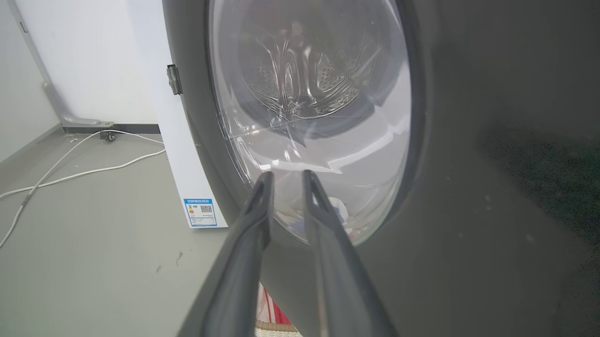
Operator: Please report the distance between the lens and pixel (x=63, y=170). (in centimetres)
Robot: 84.4 cm
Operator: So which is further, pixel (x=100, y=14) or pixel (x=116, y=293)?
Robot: pixel (x=100, y=14)
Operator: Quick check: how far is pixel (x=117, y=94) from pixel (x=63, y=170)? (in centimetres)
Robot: 36.8 cm
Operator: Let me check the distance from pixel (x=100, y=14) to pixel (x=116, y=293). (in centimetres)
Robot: 92.2 cm
